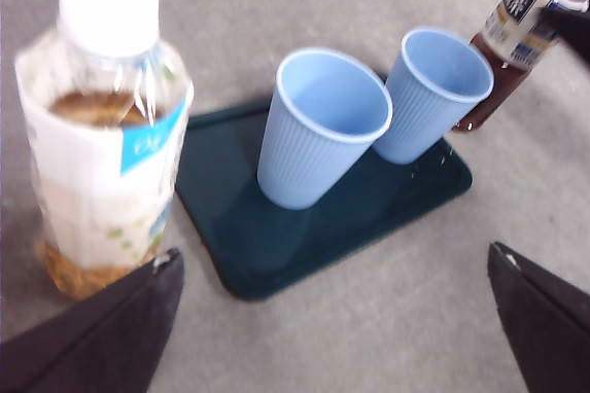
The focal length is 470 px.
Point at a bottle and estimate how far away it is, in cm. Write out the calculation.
Position in the image: (513, 38)
Endpoints: (495, 8), (543, 50)
Size in the image = √((543 − 495)² + (50 − 8)²) = 64 px
Actual size ≈ 5.7 cm
Depth = focal length × actual size ÷ size in the image = 470 × 5.7 ÷ 64 = 41.9 cm
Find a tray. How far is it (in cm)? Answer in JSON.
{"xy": [264, 246], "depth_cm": 34.5}
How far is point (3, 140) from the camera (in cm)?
33.0
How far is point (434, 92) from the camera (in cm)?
36.0
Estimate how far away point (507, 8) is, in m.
0.41
